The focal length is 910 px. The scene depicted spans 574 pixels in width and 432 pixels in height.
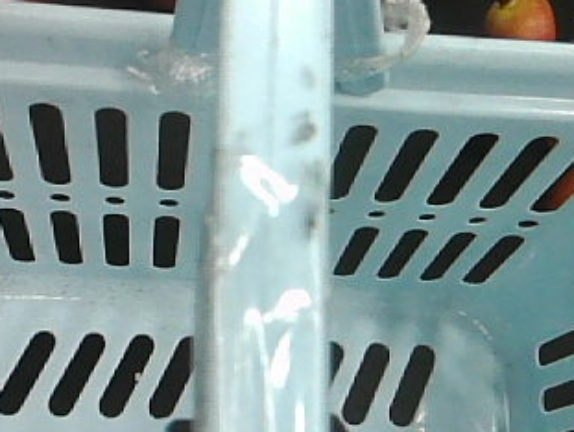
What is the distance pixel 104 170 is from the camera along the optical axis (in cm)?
27.1

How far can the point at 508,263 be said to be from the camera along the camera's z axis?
310mm

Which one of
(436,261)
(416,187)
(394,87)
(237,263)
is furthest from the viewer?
(436,261)

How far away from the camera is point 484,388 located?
33.4cm

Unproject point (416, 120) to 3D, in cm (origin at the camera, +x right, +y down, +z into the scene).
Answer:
(3.2, -2.4, 23.1)

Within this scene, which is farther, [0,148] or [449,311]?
[449,311]

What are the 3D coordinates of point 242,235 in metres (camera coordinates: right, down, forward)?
(-0.005, 0.002, 0.098)

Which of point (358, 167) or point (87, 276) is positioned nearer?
point (358, 167)

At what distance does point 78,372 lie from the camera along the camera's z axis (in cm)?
31.8

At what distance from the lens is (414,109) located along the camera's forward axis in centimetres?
22.8

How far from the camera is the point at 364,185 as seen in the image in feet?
0.87

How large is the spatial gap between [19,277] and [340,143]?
0.457 feet

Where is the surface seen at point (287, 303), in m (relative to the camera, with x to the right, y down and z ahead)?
(0.000, 0.009, 0.095)

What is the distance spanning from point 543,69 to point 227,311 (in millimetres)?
158

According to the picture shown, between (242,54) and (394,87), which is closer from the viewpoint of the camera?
(242,54)

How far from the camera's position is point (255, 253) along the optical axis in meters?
0.10

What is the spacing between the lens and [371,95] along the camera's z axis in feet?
0.75

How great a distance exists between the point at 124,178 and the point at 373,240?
0.281ft

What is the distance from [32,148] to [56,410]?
10.8cm

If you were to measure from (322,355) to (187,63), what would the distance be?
0.13m

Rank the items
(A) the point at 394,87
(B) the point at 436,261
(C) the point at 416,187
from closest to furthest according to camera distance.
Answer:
(A) the point at 394,87
(C) the point at 416,187
(B) the point at 436,261

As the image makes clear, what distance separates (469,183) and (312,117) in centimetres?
17.0

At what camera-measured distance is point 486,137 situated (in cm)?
24.8
